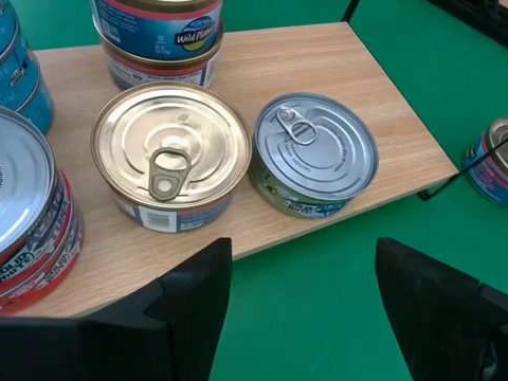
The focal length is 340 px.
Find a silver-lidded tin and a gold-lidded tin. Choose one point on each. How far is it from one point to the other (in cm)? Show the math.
Silver-lidded tin: at (315, 153), depth ~ 22.6 cm
Gold-lidded tin: at (170, 153), depth ~ 19.0 cm
Offset across the image ~ 8.6 cm
Depth offset = 22.6 - 19.0 = 3.6 cm
Total distance = sqrt(offset across the image**2 + depth offset**2) = sqrt(8.6**2 + 3.6**2) = 9.3 cm
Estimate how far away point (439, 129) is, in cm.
38.5
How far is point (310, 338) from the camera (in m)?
0.246
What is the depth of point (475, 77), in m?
0.451
